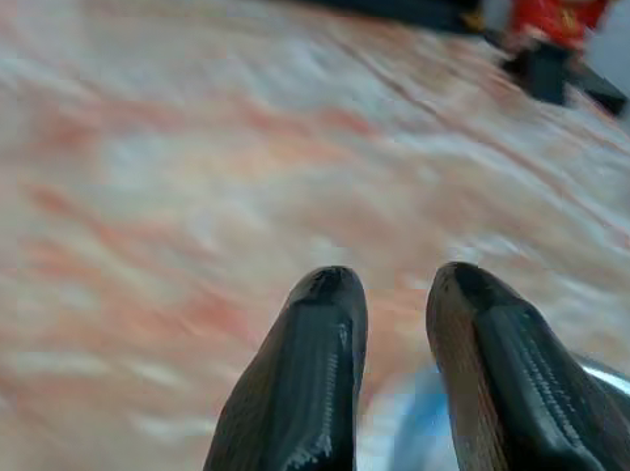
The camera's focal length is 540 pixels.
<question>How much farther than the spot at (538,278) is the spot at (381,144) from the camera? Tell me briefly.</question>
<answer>by 10.2 cm</answer>
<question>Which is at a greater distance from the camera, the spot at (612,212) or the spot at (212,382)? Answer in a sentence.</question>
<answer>The more distant is the spot at (612,212).</answer>
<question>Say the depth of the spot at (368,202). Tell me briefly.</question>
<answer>Roughly 37.8 cm from the viewpoint.</answer>
